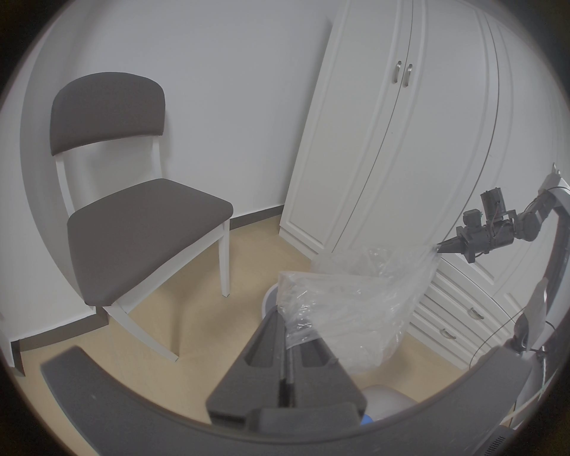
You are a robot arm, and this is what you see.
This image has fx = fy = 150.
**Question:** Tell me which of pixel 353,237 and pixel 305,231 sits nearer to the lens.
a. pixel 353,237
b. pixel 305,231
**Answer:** a

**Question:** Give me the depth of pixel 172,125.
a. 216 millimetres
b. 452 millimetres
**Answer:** b

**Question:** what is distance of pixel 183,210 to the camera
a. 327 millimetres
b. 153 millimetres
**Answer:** a

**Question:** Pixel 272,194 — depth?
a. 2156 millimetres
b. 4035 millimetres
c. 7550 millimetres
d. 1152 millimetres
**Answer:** d

